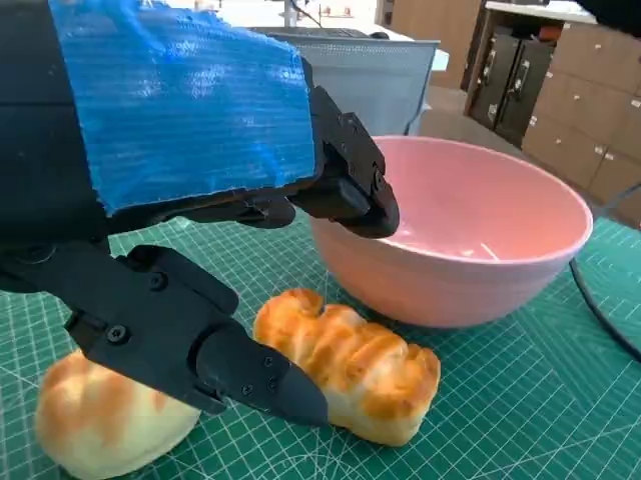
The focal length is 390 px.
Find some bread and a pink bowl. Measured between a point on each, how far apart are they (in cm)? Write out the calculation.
Bread: at (377, 380), depth ≈ 19.9 cm
Pink bowl: at (493, 227), depth ≈ 34.0 cm
Offset across the image ≈ 14.7 cm
Depth offset = 34.0 - 19.9 = 14.1 cm
Distance = √(offset across the image² + depth offset²) = √(14.7² + 14.1²) = 20.4 cm
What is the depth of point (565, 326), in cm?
29.8
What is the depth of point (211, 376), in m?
0.087
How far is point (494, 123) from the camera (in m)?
2.919
